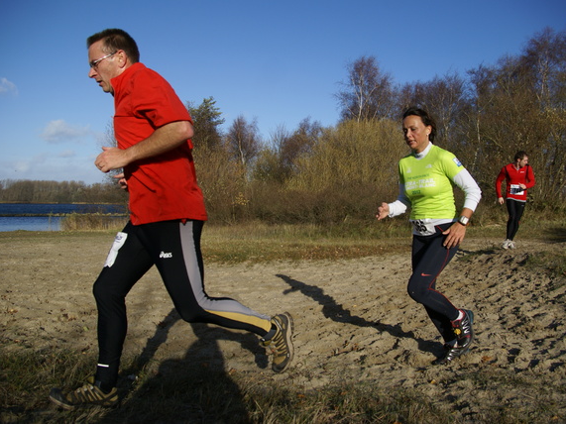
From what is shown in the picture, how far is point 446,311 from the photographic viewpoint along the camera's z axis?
392cm

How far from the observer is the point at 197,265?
311 centimetres

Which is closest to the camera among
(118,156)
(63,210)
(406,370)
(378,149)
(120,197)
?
(118,156)

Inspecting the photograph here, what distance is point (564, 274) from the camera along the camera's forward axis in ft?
20.3

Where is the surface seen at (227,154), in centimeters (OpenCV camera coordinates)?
(-341, -356, 2778)

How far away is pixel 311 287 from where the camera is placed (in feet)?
26.0

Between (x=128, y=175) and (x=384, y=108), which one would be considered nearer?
(x=128, y=175)

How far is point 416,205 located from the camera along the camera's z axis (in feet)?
13.7

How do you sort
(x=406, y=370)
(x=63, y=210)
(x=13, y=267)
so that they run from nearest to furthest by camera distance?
(x=406, y=370), (x=13, y=267), (x=63, y=210)

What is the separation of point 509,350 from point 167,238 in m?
3.20

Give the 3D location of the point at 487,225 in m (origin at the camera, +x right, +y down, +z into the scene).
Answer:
(9.52, 0.62, 20.82)

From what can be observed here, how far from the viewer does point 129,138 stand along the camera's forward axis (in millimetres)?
3058

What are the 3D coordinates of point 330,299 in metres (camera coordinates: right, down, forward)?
(0.74, 1.35, 6.94)

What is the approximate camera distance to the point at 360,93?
3388 cm

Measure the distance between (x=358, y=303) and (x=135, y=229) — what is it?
4113mm

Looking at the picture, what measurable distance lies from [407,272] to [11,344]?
6.24m

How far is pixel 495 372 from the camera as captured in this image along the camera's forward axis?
11.7ft

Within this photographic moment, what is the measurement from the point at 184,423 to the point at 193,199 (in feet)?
4.73

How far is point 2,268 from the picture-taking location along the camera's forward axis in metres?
9.41

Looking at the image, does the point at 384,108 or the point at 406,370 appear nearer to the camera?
the point at 406,370

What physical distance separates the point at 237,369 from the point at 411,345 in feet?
5.70

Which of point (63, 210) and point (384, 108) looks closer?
point (384, 108)

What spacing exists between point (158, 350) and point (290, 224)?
1821 cm
